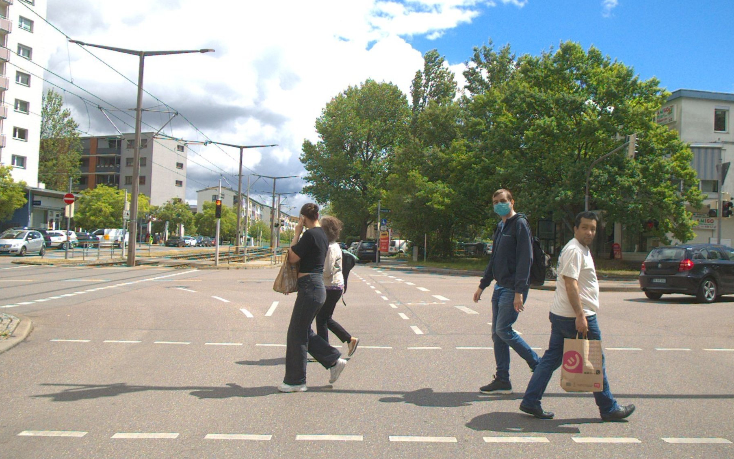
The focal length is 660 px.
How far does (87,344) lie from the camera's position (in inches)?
347

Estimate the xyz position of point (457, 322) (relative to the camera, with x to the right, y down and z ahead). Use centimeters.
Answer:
(165, 160, 1187)

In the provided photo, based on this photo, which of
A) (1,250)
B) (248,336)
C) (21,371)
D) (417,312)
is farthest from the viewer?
(1,250)

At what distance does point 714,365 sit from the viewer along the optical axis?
7.86 meters

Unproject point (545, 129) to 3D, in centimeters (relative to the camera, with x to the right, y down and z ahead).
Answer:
(939, -501, 3444)

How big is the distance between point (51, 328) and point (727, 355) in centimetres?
974

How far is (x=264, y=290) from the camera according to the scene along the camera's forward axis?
730 inches

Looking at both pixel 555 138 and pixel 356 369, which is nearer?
pixel 356 369

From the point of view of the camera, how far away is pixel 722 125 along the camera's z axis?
4182 cm

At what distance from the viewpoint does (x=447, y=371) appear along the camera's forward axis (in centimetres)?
750

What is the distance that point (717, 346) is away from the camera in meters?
9.16

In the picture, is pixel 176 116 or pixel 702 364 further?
pixel 176 116

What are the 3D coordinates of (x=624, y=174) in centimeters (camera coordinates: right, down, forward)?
(1274, -258, 3234)

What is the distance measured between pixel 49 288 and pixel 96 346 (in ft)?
34.8

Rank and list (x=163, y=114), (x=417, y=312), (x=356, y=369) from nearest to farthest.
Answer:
(x=356, y=369)
(x=417, y=312)
(x=163, y=114)

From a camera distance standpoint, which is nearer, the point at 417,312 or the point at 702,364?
the point at 702,364

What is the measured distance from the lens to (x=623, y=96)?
3489cm

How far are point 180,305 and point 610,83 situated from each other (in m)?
26.9

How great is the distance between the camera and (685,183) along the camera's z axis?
3480 centimetres

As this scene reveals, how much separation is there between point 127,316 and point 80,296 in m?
4.45

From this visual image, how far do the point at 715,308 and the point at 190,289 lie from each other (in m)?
13.1

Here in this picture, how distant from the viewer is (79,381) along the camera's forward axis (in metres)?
6.70

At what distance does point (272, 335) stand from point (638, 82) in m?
29.1
